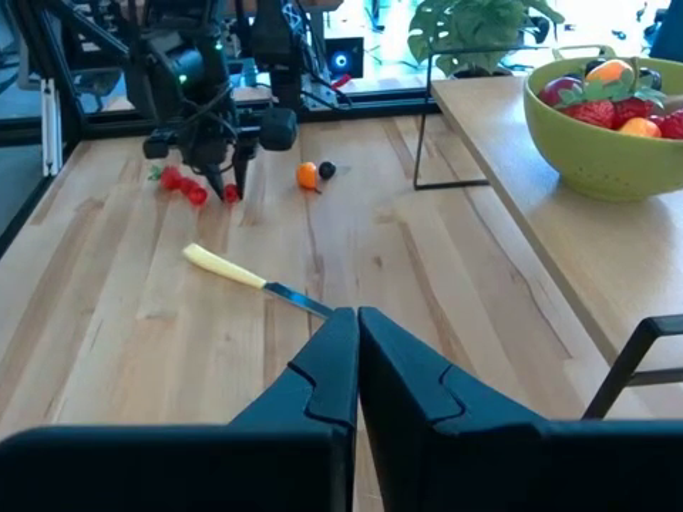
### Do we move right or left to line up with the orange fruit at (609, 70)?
right

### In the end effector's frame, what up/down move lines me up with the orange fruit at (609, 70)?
64 millimetres up

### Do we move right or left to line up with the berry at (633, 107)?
right

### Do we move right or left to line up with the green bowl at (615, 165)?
right

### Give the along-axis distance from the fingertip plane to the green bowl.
198 millimetres

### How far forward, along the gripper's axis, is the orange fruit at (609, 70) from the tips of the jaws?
240 millimetres

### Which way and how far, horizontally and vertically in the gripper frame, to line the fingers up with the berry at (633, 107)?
190 millimetres right, 41 millimetres up

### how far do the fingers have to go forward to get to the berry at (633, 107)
213 millimetres

